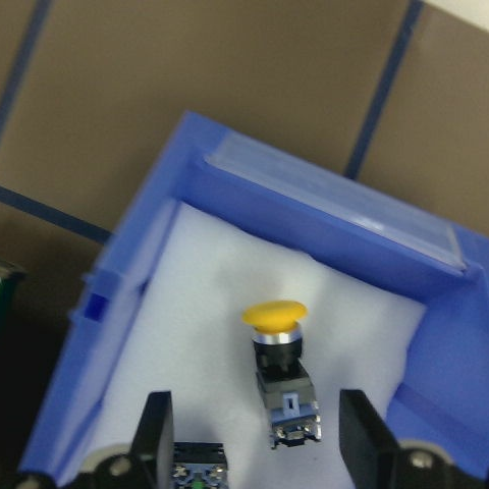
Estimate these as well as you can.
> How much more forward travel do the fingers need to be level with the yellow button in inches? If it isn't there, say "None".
4.3
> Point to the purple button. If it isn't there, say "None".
None
